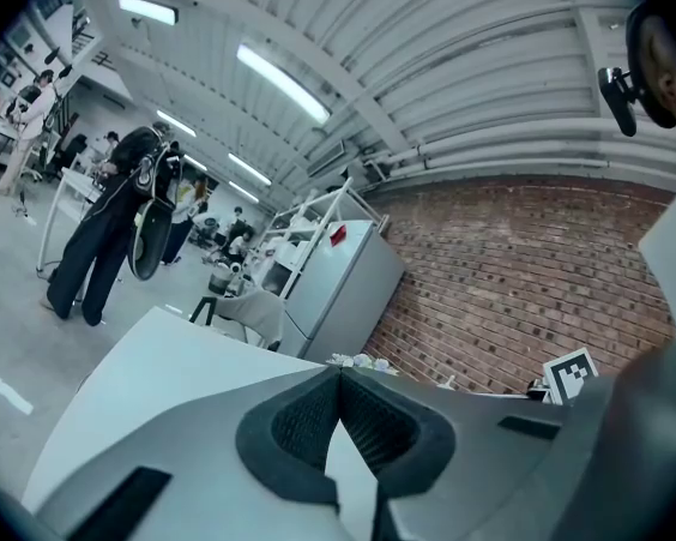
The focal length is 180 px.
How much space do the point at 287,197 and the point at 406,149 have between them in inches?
121.52

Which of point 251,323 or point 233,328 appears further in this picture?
point 233,328

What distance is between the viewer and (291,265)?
1.777 metres

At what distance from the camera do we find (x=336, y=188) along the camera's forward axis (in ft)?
5.967

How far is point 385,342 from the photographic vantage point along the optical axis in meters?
1.329

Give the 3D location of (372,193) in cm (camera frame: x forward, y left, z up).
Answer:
(261.3, -51.5, 116.4)

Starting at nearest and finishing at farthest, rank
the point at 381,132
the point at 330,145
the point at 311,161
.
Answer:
the point at 381,132, the point at 330,145, the point at 311,161

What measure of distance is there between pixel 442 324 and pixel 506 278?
1.669ft

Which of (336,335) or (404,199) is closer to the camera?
(336,335)

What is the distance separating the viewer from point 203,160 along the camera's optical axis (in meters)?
3.495

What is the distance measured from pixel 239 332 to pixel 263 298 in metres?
1.201

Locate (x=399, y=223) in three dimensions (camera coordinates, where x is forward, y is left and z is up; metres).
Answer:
(1.871, -0.663, 0.507)

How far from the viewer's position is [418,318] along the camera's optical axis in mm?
1233

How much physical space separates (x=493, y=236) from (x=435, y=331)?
0.804m

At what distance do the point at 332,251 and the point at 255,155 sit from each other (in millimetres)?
3755

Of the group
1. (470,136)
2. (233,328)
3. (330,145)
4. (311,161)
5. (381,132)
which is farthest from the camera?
(311,161)

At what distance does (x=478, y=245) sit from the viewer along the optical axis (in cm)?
112.9

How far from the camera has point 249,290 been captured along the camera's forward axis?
233.9 centimetres

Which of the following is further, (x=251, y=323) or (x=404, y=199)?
(x=404, y=199)

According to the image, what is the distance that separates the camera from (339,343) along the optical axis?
121.3 centimetres

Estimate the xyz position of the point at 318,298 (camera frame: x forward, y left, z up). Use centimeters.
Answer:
(116.9, 12.9, -18.0)

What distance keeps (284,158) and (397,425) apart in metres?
4.153

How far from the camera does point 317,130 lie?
1795 mm
